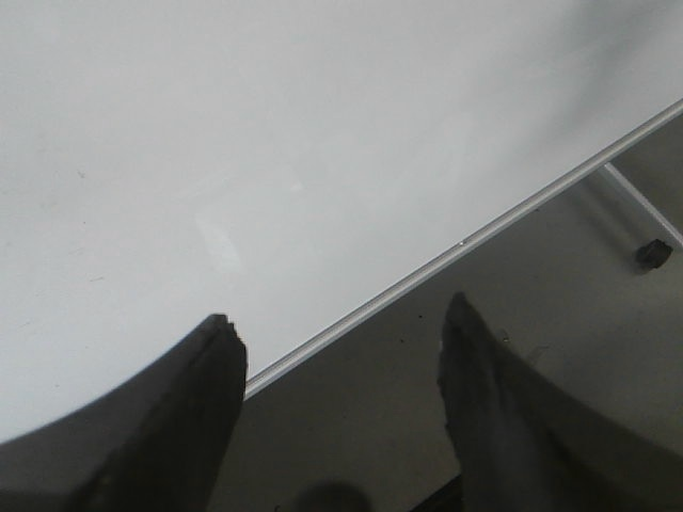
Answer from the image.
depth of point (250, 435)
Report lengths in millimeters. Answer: It's 1048 millimeters away.
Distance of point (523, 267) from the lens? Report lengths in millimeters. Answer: Maybe 1191 millimeters.
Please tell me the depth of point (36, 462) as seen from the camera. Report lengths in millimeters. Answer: It's 66 millimeters away.
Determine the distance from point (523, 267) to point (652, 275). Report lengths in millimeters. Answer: approx 285 millimeters
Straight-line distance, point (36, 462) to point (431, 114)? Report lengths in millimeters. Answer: 360 millimeters
